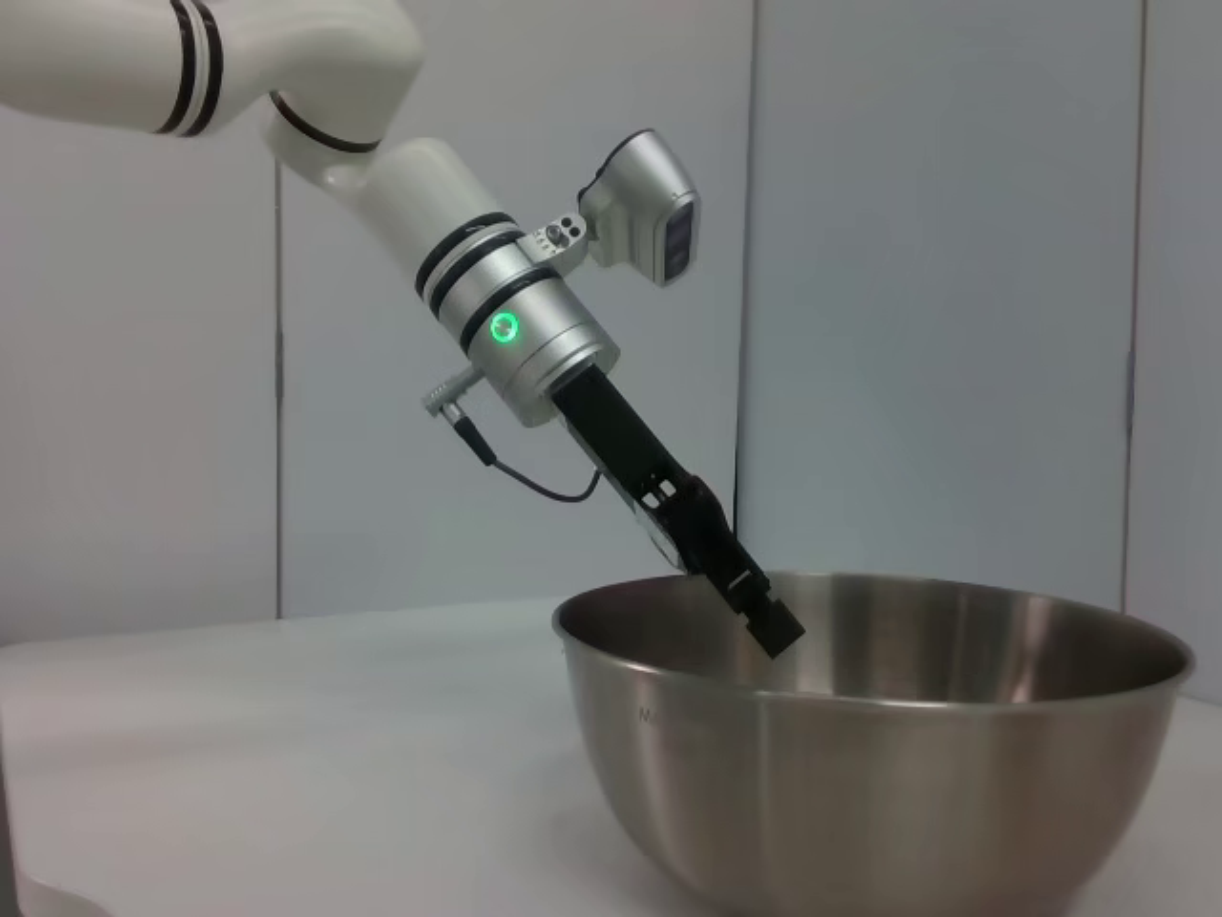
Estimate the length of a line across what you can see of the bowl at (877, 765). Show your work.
Actual size ≈ 17.7 cm
Edges: (587, 744), (1161, 744)
Size in the image = 1161 − 587 = 574 px
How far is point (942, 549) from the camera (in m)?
0.83
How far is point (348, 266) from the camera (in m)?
0.86
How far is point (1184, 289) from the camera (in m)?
0.66
